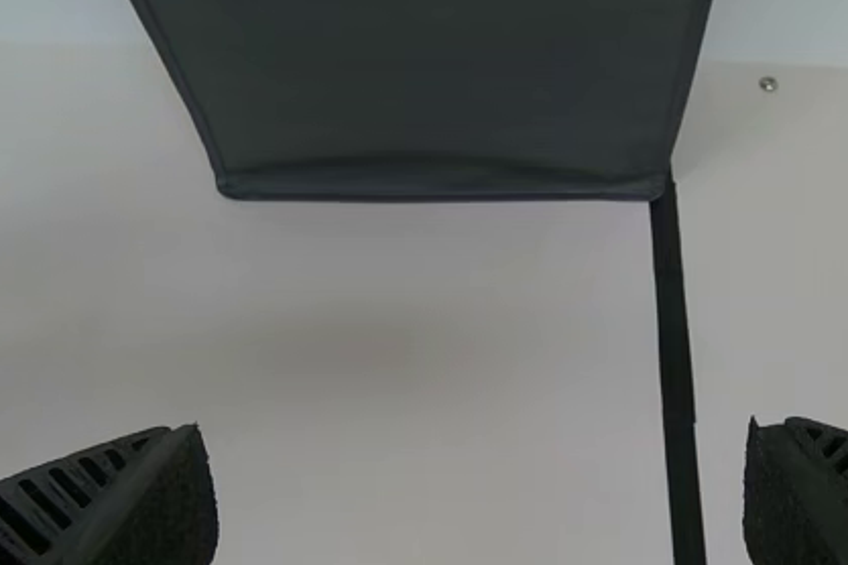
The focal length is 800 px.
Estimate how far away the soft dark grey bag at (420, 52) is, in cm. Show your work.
Physical size ≈ 28.8 cm
Opposite edges: (161, 52), (696, 52)
Apparent size = 696 - 161 = 535 px
Distance from the camera = focal length * physical size / apparent size = 800 * 28.8 / 535 = 43.1 cm
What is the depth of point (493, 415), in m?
0.468
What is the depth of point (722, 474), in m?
0.459
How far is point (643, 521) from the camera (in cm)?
44.5
